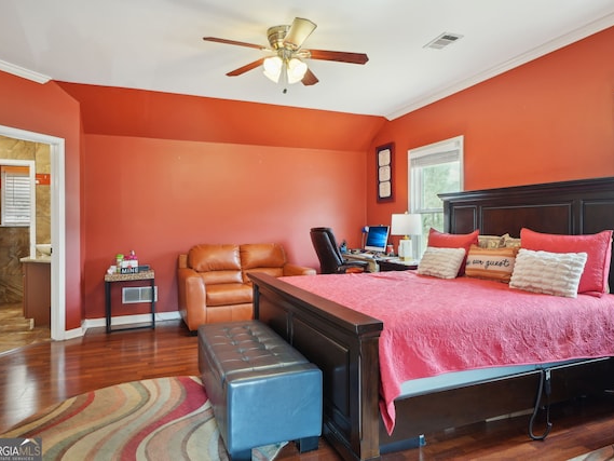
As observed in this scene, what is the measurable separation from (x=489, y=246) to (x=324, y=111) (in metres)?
2.81

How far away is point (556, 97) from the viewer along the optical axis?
3287mm

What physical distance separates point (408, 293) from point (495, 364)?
703mm

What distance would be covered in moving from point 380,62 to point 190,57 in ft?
5.51

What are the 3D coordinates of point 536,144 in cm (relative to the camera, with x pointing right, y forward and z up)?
(198, 345, 74)

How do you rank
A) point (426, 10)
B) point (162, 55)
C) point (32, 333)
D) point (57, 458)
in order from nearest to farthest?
point (57, 458)
point (426, 10)
point (162, 55)
point (32, 333)

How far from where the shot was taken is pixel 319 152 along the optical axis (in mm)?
5966

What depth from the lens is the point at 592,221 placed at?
9.49ft

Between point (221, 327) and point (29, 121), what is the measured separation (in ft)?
9.34

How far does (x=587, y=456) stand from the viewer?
6.78 feet

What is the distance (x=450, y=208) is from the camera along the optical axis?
4.25 metres

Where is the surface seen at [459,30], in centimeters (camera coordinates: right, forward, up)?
(115, 305, 151)

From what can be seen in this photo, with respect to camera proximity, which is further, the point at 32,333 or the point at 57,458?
the point at 32,333

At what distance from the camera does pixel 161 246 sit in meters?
5.21

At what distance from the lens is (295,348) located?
2.60 m

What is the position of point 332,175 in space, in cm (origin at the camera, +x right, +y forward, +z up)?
(39, 603, 82)

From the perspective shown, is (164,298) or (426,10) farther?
(164,298)

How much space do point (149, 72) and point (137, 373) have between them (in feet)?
8.92

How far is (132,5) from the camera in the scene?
269 cm

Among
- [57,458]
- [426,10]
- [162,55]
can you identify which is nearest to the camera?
[57,458]

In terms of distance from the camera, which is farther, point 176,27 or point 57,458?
point 176,27

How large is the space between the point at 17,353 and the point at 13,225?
3187 millimetres

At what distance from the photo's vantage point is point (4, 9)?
275cm
